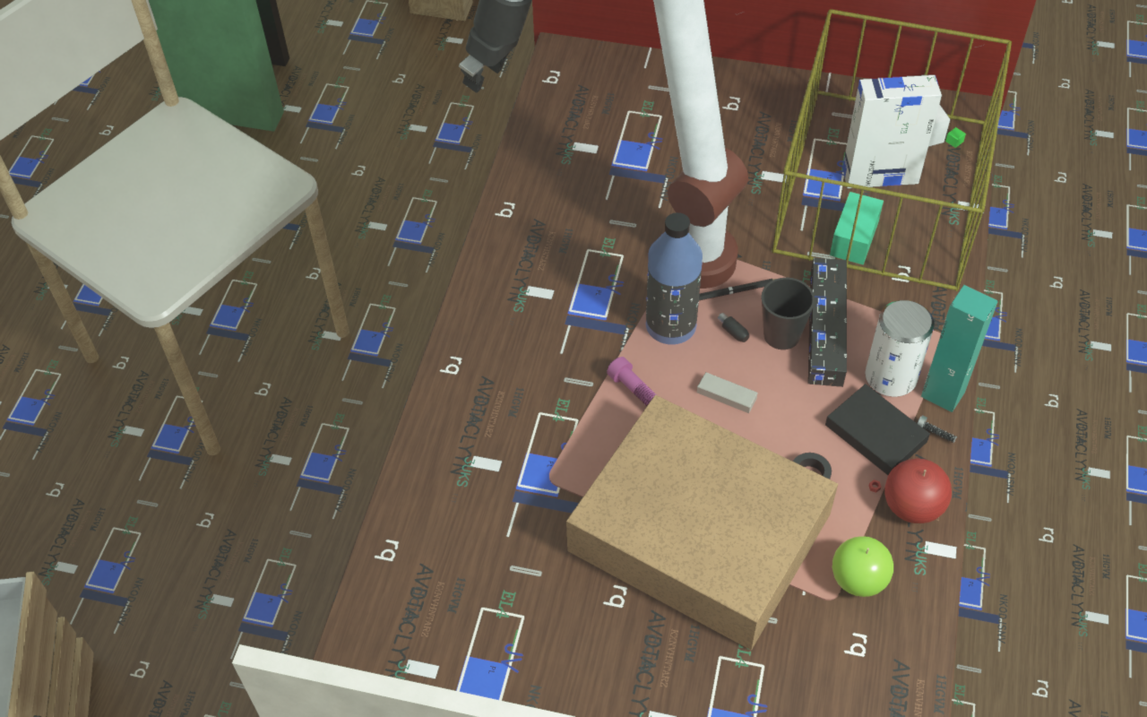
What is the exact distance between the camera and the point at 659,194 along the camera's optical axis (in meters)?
2.005

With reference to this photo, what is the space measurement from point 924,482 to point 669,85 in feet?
1.817

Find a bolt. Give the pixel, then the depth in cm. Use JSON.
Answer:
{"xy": [630, 379], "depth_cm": 178.1}

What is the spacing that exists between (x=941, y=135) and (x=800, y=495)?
69.2 centimetres

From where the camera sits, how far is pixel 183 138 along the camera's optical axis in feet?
9.066

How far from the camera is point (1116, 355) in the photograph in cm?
298.0

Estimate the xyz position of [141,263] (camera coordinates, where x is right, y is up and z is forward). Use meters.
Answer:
(-0.791, 0.175, 2.576)

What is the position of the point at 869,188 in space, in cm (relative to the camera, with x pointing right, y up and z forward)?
(37.6, 21.5, 178.7)

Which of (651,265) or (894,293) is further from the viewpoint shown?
(894,293)

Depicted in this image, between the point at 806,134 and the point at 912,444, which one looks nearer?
the point at 912,444

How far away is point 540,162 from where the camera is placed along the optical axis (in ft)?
6.709

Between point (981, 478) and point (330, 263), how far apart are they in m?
1.377

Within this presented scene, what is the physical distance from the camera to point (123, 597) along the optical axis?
8.817 feet

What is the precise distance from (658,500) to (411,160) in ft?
6.254

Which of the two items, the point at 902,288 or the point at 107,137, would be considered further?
the point at 107,137

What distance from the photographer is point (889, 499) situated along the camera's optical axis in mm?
1659

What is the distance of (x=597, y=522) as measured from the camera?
160.5 centimetres

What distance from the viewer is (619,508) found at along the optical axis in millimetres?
1616
